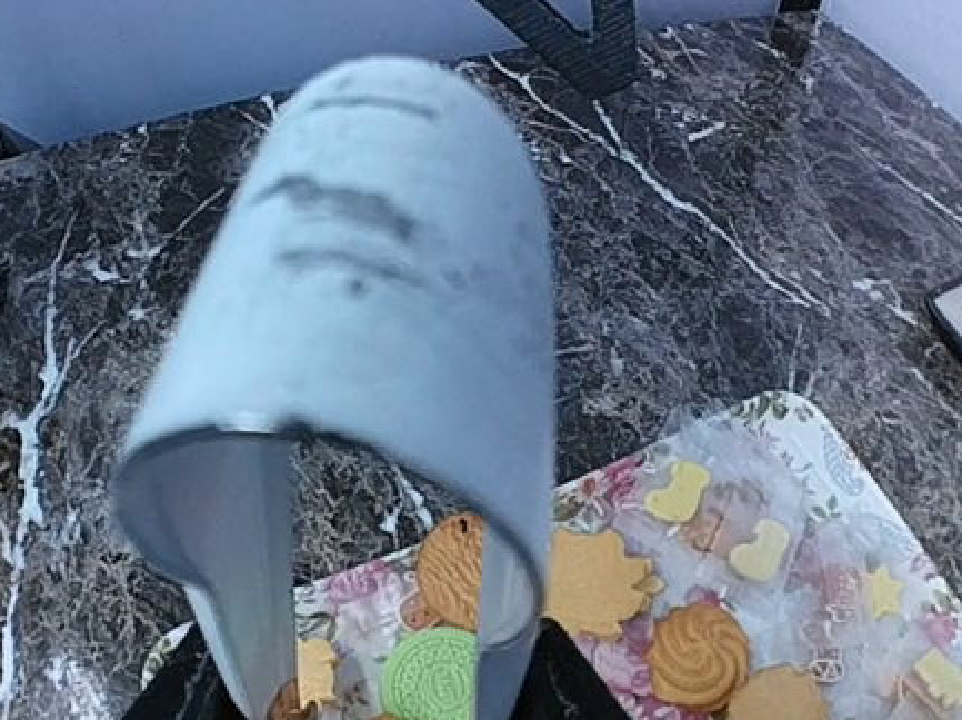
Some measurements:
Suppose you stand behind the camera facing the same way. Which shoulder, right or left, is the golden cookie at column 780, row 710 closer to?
right

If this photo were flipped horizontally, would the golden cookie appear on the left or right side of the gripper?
left

